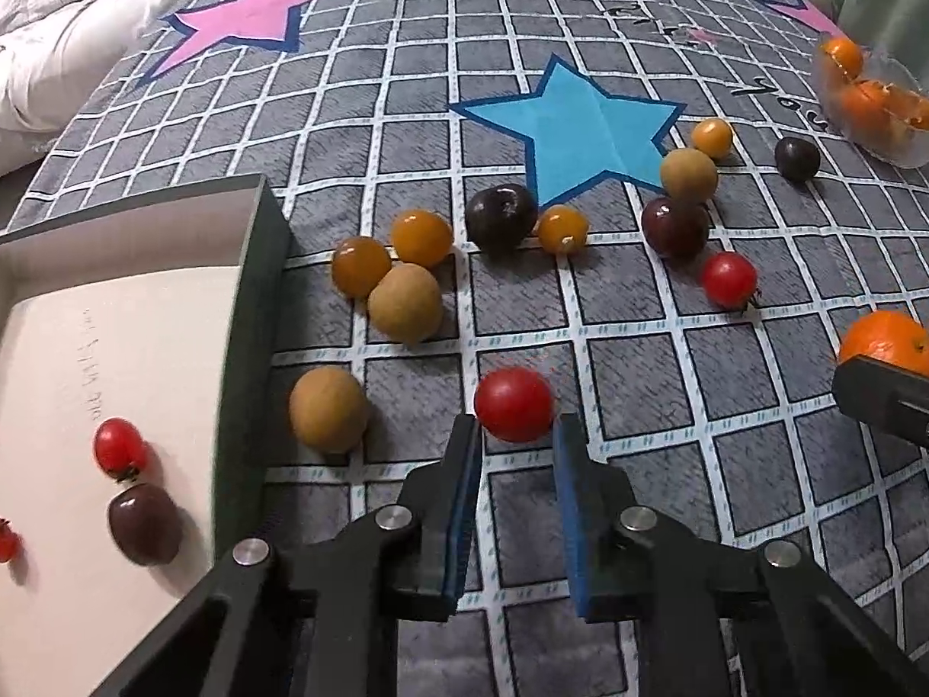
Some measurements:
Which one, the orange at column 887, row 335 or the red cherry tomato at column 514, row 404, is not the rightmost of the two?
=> the red cherry tomato
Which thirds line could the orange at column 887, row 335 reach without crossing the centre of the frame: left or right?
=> right
